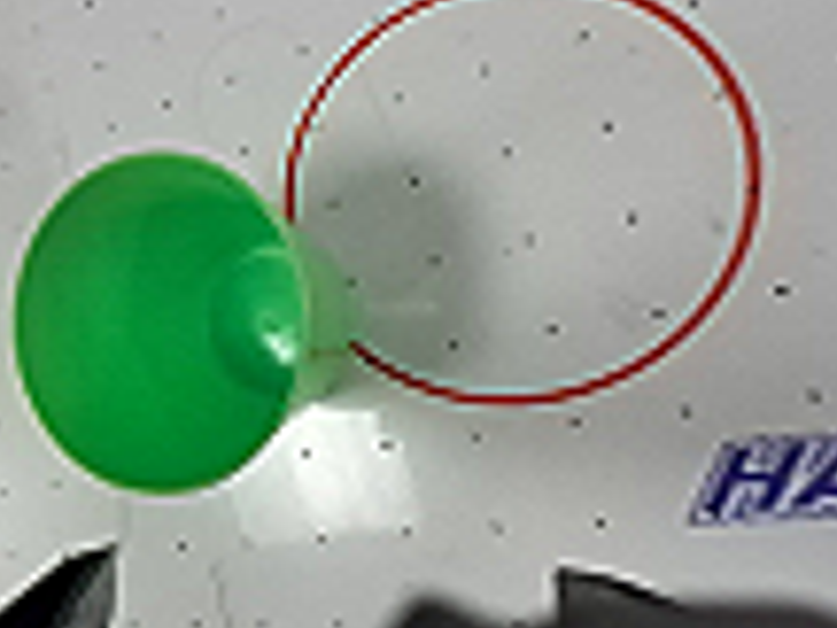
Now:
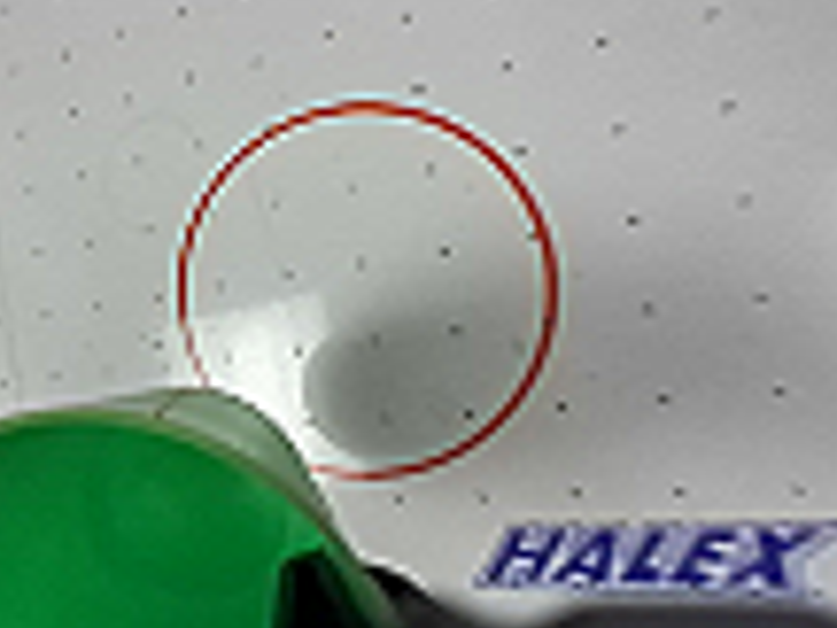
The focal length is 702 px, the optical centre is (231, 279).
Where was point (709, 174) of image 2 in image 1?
out of view
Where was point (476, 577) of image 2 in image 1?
[691, 514]
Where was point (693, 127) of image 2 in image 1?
out of view
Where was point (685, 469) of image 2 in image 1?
out of view
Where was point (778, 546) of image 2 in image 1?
out of view
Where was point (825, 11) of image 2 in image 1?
out of view
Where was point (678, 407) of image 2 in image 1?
out of view
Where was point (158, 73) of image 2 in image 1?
out of view
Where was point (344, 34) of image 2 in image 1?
out of view
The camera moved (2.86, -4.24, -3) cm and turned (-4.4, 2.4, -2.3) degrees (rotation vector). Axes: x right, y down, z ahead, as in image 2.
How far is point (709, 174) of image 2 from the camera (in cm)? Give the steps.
In image 1: out of view, so can't triangulate
Depth ~ 18.8 cm
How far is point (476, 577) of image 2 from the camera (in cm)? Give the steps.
In image 1: (691, 514)
Lens distortion: small
Without the rotation = (691, 514) rotated by (4.4, -2.4, 2.3) degrees = (632, 467)
Shift in x = 632 - 476 = 156 px
Pixels from centre = 632 - 231 = 401 px
Depth = (focal length * move right - pixels from centre * move ahead) / shift = (702 * 2.86 - 401 * (-3)) / 156 = (2007.72 - (-1203)) / 156 = 3210.72 / 156 = 20.6 cm
